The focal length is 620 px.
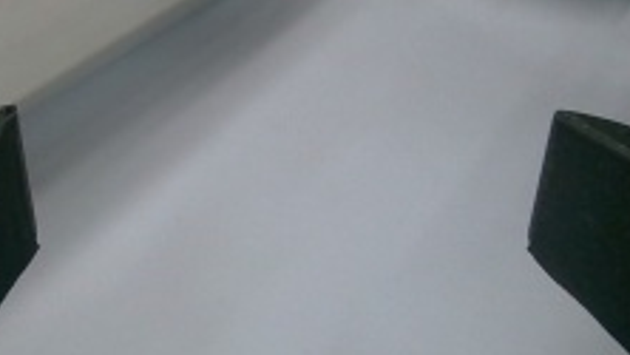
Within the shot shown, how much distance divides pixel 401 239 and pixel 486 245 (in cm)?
4.1

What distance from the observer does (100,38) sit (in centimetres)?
31.6

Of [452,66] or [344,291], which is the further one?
[452,66]

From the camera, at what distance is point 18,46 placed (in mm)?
301

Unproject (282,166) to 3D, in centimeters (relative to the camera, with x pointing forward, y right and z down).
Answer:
(30.5, -1.7, -0.6)

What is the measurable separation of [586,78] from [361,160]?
0.166m

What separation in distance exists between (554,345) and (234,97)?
190mm

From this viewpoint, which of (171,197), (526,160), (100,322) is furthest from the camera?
(526,160)

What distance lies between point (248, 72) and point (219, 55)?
0.78 inches

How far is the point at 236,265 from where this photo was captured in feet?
0.878

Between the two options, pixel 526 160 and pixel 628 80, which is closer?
pixel 526 160

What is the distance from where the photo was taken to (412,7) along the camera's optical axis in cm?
40.1

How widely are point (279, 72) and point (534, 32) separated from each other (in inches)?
6.91

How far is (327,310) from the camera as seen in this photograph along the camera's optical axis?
26.4 cm

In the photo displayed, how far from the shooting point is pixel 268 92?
0.332 meters

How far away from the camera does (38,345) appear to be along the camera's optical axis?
0.751 feet

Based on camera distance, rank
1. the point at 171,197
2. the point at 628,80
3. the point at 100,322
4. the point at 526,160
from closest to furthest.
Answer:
the point at 100,322, the point at 171,197, the point at 526,160, the point at 628,80

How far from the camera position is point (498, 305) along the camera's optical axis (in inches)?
11.20

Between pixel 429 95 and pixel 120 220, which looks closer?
pixel 120 220

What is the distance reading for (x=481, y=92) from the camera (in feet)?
1.198

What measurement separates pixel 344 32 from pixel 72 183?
0.187 metres

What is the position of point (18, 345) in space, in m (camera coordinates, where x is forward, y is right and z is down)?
(0.227, -0.114, 0.065)

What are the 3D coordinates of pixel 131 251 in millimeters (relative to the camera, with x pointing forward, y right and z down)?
(261, -80, 32)
